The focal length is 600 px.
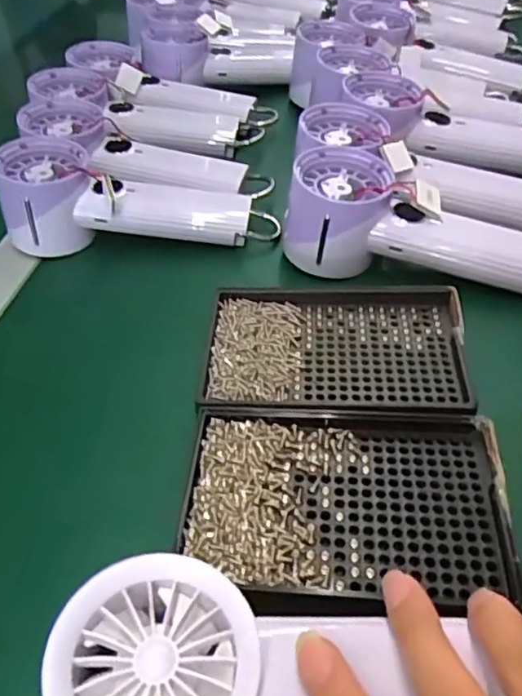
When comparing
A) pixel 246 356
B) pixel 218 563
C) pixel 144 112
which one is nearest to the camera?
pixel 218 563

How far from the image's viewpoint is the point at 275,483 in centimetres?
27.2

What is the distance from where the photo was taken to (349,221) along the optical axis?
1.175 ft

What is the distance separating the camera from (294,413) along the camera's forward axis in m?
0.29

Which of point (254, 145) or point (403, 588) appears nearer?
point (403, 588)

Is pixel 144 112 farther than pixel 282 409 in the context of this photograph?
Yes

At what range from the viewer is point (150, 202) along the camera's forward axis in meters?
0.41

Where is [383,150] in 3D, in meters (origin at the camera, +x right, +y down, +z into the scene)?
(0.082, -0.132, 0.400)

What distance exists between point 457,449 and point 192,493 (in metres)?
0.12

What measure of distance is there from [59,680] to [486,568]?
0.17 meters

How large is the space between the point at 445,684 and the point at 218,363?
0.605 feet

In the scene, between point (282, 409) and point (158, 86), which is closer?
point (282, 409)

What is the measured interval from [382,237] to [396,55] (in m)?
0.27

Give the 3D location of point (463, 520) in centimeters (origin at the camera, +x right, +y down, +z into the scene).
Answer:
(8.7, 7.4, 25.7)

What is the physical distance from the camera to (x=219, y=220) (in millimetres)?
404

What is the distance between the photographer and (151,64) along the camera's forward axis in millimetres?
550

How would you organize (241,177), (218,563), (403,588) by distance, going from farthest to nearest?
(241,177) > (218,563) > (403,588)

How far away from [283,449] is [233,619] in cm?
10.2

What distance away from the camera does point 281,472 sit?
0.906 ft

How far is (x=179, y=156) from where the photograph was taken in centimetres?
45.5

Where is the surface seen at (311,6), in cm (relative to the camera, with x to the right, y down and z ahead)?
(5.9, -40.4, 70.7)

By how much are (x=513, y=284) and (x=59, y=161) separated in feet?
1.03

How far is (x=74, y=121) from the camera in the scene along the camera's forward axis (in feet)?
1.52
